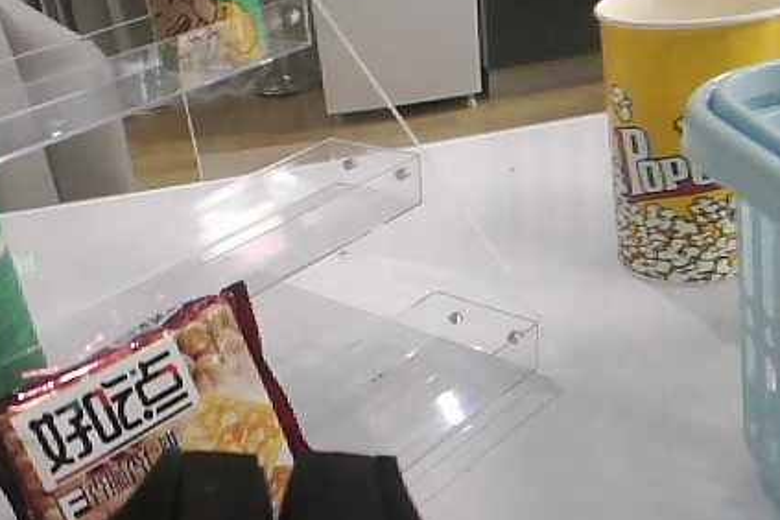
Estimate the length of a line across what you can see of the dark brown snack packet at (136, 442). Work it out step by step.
Actual size ≈ 13.8 cm
Opposite edges: (6, 494), (279, 387)
Size in pixels = √((279 - 6)² + (494 - 387)²) = 293 px
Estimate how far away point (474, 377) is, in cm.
55.4
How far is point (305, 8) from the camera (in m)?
0.566
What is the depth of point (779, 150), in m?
0.320
